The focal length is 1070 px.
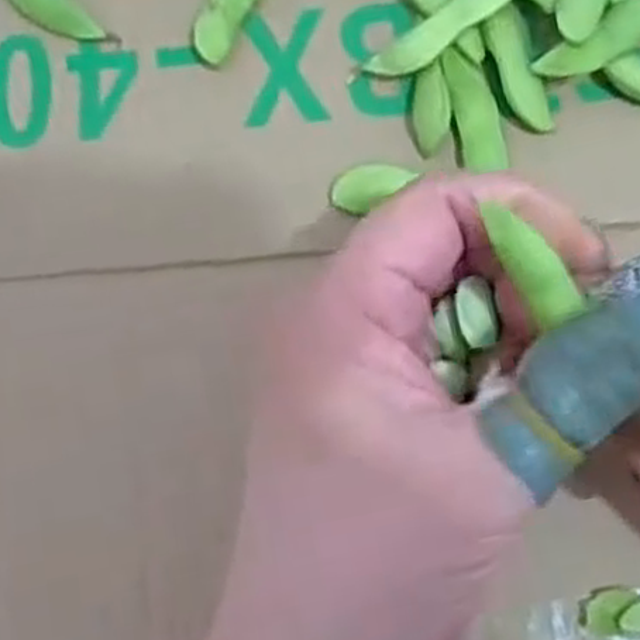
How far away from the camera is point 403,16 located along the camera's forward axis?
31.2 cm

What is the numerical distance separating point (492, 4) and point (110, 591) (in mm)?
189

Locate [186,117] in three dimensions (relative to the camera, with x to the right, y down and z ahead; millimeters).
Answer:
(-39, -59, 311)

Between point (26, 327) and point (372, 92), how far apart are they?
11.8cm

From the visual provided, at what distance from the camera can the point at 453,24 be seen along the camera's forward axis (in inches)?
11.69

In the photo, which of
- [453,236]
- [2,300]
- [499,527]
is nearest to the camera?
[499,527]

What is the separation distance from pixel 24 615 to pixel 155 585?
0.033 metres

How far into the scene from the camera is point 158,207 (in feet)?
1.009

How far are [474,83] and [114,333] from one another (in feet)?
0.405

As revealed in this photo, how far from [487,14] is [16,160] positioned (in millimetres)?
141

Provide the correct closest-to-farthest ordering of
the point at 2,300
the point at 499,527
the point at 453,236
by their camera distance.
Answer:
the point at 499,527, the point at 453,236, the point at 2,300

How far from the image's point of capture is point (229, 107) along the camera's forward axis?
1.023 ft

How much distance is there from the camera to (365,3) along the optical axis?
1.034 feet

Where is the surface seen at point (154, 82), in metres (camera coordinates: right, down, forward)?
(-0.048, -0.070, 0.314)

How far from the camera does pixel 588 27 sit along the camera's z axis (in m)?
0.290

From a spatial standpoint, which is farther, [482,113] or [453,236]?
[482,113]

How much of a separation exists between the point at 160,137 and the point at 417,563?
15.6 cm

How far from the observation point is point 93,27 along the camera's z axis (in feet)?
1.033

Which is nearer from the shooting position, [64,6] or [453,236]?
[453,236]

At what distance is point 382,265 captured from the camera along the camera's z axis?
0.230m

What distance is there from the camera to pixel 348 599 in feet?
0.702

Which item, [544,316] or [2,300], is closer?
[544,316]

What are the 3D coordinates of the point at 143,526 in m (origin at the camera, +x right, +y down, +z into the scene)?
(-0.046, 0.054, 0.290)
